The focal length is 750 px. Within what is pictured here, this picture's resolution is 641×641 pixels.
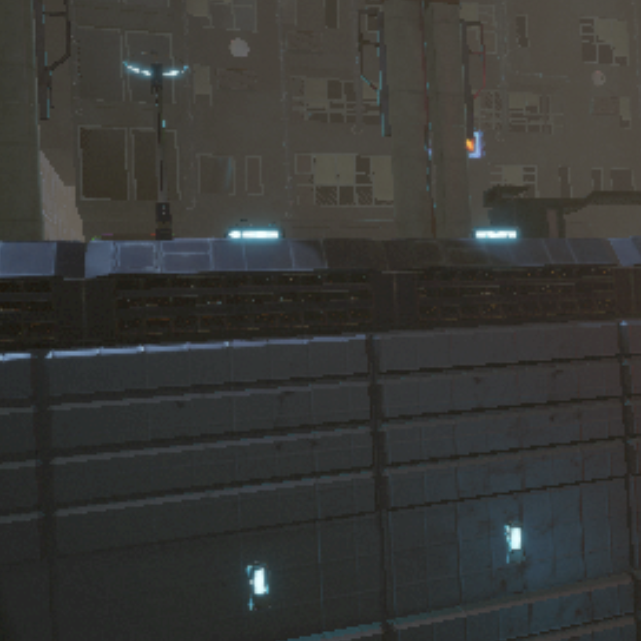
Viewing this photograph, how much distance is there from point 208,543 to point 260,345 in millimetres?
3904

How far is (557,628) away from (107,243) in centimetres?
1250

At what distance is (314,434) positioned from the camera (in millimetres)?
15424

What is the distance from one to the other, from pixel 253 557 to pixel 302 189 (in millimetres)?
15051

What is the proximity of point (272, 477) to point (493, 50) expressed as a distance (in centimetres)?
2053

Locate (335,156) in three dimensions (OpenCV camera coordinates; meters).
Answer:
(0.74, -5.81, 27.35)

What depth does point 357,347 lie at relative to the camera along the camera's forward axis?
51.2 feet

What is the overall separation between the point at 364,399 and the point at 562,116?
18813 millimetres

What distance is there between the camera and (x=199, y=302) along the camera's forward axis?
15874mm

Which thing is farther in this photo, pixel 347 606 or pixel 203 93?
pixel 203 93

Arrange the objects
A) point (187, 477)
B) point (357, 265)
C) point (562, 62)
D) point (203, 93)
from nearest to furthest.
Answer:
point (187, 477)
point (357, 265)
point (203, 93)
point (562, 62)

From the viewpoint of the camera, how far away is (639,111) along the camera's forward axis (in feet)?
95.0

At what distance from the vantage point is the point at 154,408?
1493cm

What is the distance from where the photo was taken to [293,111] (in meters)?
28.1

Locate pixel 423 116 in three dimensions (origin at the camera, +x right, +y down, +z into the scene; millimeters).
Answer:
(2916, -5593, 20625)

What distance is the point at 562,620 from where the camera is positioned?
16059mm

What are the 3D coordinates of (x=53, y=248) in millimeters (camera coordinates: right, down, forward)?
(-4877, -1359, 15799)

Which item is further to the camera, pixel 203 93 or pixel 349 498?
pixel 203 93

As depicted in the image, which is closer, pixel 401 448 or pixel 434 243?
pixel 401 448

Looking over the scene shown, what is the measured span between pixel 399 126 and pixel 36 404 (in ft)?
37.4

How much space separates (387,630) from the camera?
15.7m

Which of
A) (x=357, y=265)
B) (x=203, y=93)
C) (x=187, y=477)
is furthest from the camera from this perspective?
(x=203, y=93)

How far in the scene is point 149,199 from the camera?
24.9m
